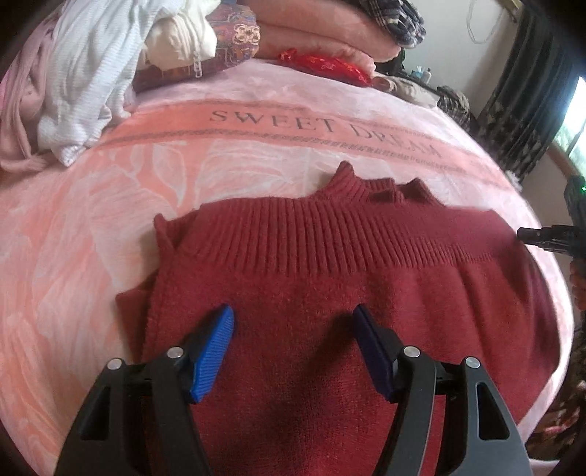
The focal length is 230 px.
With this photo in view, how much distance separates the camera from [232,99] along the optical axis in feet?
1.036

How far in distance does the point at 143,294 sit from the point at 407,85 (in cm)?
87.0

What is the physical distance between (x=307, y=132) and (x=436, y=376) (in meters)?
0.303

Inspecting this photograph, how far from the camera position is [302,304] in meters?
0.125

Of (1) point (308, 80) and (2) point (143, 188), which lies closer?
(2) point (143, 188)

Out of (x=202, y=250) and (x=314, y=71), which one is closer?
(x=202, y=250)

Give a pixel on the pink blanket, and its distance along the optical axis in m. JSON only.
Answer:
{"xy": [110, 183], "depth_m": 0.183}

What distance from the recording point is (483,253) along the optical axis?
0.183 metres

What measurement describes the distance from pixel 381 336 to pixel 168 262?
0.404 feet

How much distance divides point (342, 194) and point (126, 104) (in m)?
0.442

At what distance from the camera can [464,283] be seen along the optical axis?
156 mm

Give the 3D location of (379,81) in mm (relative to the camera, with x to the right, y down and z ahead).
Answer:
(289, -555, 548)

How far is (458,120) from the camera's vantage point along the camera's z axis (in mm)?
1486

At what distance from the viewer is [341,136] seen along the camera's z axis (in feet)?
0.952

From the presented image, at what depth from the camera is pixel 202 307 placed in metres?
0.113

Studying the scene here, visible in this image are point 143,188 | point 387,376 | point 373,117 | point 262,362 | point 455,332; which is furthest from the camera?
point 373,117

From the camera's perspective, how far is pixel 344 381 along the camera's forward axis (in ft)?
0.335

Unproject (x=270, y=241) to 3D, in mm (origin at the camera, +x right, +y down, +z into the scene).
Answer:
(-14, -5, 146)
